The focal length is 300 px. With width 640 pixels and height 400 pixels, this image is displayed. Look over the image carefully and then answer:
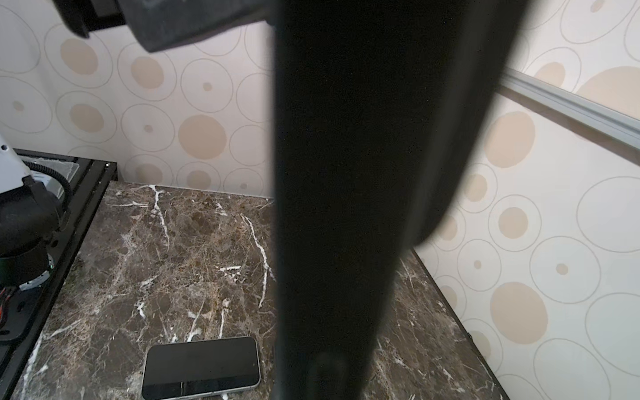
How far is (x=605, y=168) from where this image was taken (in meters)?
0.473

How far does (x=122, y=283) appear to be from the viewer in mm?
455

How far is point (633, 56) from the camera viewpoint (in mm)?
458

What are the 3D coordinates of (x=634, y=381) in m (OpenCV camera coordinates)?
(0.434, 0.236, 0.415)

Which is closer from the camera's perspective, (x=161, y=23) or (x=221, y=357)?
(x=161, y=23)

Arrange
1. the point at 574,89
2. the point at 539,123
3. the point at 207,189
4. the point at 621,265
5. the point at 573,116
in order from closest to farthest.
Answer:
the point at 621,265 → the point at 573,116 → the point at 574,89 → the point at 539,123 → the point at 207,189

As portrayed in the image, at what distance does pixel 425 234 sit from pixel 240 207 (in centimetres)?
66.3

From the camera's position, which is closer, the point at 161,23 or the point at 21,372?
the point at 161,23

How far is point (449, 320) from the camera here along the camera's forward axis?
628 millimetres

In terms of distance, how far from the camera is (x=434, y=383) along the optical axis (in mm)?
499

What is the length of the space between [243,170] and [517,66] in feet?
2.086

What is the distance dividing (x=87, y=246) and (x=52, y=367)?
0.631ft

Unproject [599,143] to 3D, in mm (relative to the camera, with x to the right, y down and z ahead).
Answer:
(437, -82, 482)

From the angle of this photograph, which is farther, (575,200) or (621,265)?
(575,200)

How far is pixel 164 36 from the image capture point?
8.1 centimetres

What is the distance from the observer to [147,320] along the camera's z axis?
16.71 inches

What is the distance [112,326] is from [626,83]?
813 mm

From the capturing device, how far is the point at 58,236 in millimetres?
469

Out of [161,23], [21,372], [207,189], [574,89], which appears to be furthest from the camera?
[207,189]

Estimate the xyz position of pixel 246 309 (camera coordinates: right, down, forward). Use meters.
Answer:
(-0.123, 0.171, 0.490)

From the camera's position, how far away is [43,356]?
35.1 centimetres

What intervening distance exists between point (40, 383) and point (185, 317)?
0.167 meters

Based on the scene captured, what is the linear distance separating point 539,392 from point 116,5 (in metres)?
0.714
